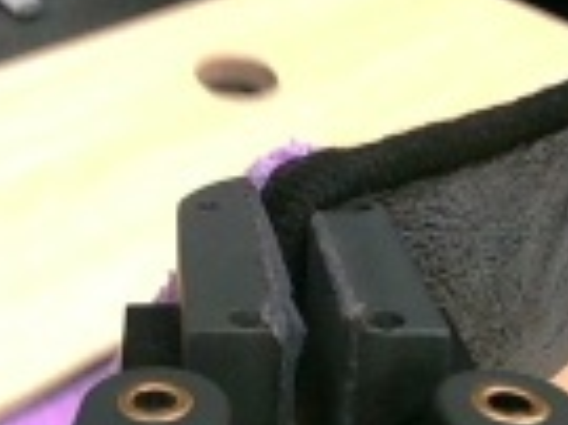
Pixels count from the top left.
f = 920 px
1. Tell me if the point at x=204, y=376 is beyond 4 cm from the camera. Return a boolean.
True
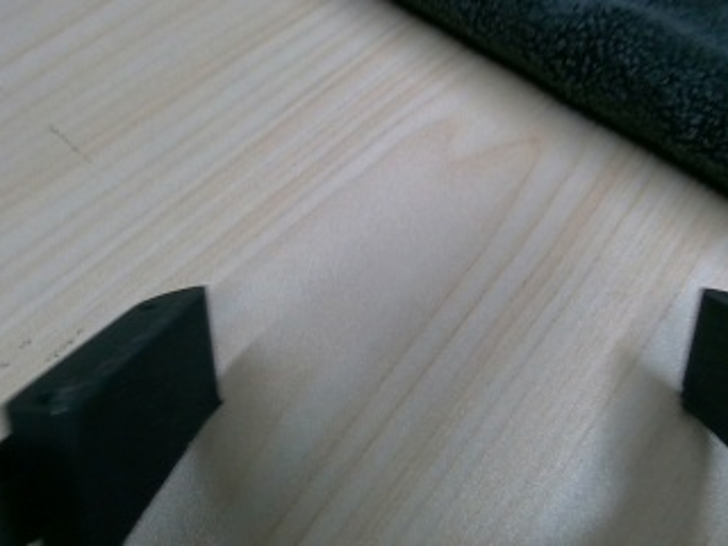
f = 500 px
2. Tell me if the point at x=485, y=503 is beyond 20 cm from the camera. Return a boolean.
False
